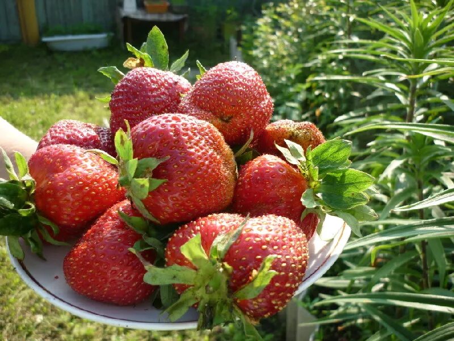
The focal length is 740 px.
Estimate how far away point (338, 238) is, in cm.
42.8
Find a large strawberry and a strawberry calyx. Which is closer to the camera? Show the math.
Large strawberry: pixel (234, 266), depth: about 36.0 cm
Strawberry calyx: pixel (332, 182), depth: about 40.6 cm
Depths: 36.0 < 40.6
Closer to the camera: large strawberry
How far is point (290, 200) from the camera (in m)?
0.40
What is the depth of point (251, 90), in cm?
43.8
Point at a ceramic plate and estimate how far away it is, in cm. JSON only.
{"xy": [144, 312], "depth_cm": 38.5}
